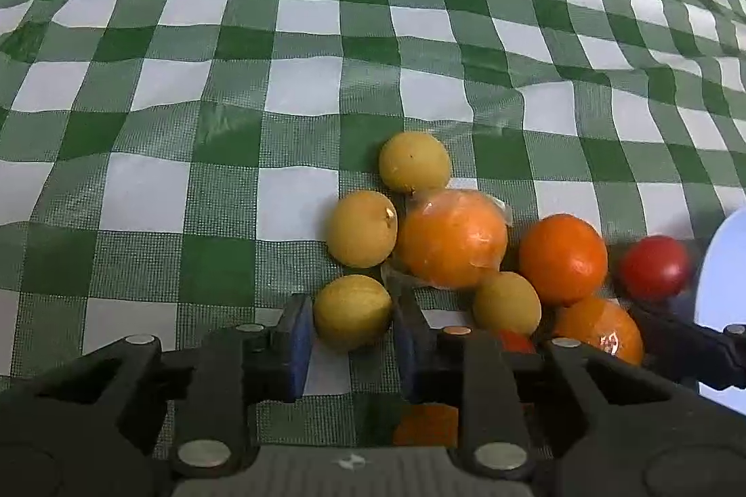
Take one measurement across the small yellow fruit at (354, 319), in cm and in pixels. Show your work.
Physical size ≈ 2.3 cm
Endpoints: (342, 276), (363, 346)
Apparent size = sqrt((363 - 342)^2 + (346 - 276)^2) = 73 px
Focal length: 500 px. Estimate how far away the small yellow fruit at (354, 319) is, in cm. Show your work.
Depth = focal length * physical size / apparent size = 500 * 2.3 / 73 = 15.8 cm
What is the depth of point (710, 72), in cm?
28.4
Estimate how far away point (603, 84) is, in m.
0.251
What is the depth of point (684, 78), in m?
0.273
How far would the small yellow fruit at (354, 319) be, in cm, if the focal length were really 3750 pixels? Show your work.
Depth = focal length * physical size / apparent size = 3750 * 2.3 / 73 = 118.2 cm
